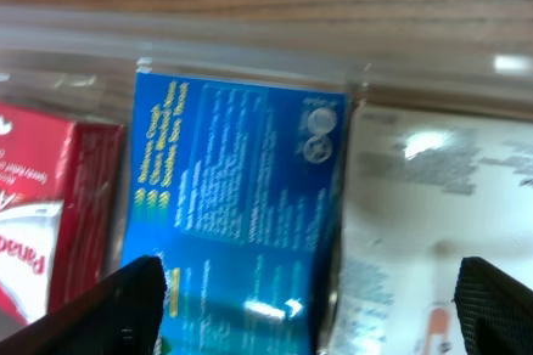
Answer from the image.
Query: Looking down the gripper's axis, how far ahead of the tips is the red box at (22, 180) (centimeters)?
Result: 6.4 cm
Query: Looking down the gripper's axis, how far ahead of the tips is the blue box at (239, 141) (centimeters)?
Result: 5.2 cm
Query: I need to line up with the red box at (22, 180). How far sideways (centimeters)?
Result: left by 11.5 cm
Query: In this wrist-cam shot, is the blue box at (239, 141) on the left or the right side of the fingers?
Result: left
